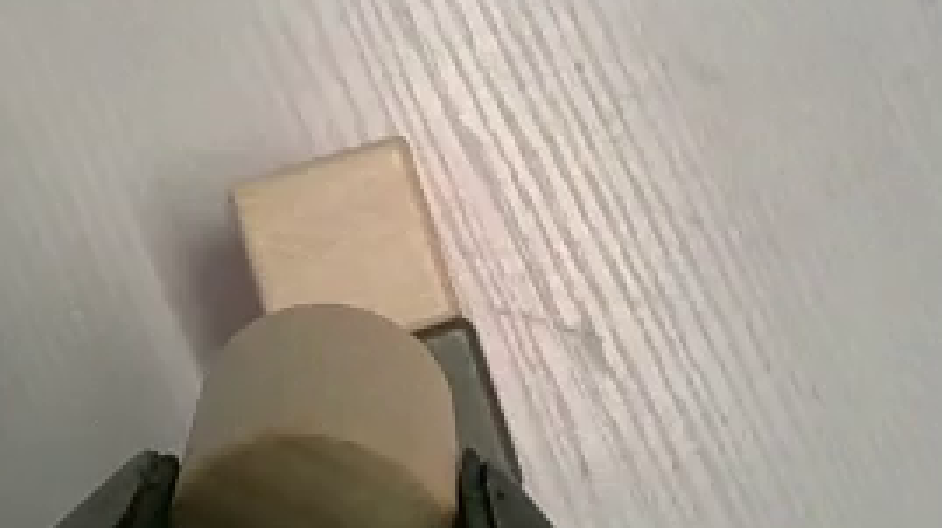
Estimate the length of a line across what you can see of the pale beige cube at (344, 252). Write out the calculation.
Physical size ≈ 2.8 cm
Edge pixels: (258, 278), (432, 226)
Apparent size = √((432 − 258)² + (278 − 226)²) = 182 px
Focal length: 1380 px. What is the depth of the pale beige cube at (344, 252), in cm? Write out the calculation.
Distance from the camera = focal length × physical size ÷ apparent size = 1380 × 2.8 ÷ 182 = 21.2 cm
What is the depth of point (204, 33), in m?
0.270
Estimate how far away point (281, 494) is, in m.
0.128
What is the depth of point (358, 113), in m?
0.273
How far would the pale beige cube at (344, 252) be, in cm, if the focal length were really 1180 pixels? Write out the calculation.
Distance from the camera = focal length × physical size ÷ apparent size = 1180 × 2.8 ÷ 182 = 18.2 cm
